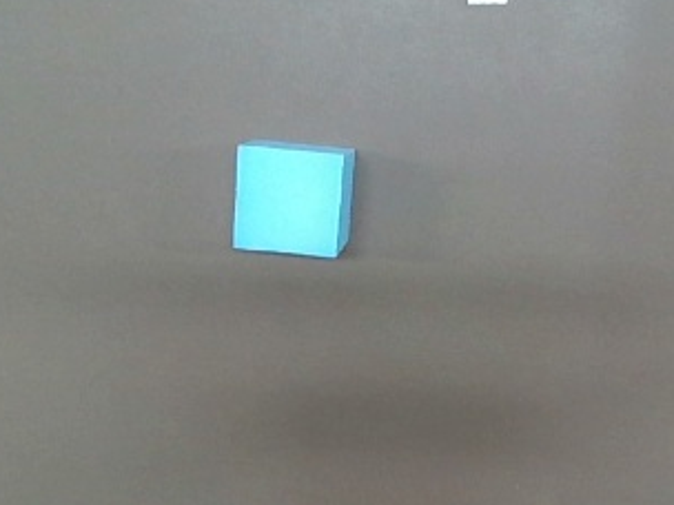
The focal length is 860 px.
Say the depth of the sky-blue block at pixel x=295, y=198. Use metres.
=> About 0.489 metres from the camera.
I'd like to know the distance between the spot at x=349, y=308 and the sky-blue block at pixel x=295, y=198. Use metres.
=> Approximately 0.105 metres.
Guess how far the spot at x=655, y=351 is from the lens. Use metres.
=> Somewhere near 0.549 metres.
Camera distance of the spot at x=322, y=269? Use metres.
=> Somewhere near 0.561 metres.
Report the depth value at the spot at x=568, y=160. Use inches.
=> Around 21.0 inches.
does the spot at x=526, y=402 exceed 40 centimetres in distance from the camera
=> Yes.
